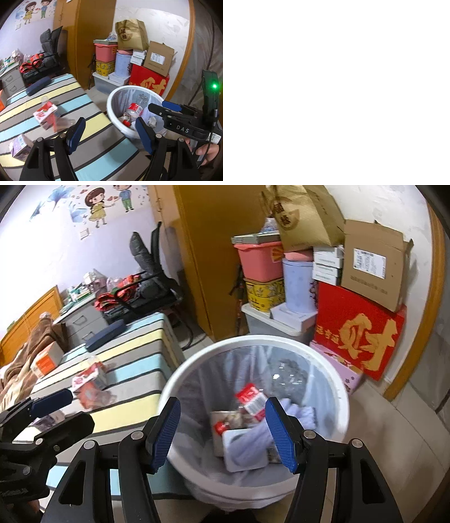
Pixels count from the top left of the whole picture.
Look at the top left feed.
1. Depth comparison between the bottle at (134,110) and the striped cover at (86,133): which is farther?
The bottle lies farther out.
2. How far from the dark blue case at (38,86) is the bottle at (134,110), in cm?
Around 41.8 cm.
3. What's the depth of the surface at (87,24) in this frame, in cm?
60.6 cm.
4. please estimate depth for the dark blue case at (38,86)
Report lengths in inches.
Its depth is about 11.1 in.
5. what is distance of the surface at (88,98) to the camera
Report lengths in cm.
29.4 cm or so.
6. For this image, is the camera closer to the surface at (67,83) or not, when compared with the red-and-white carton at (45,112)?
no
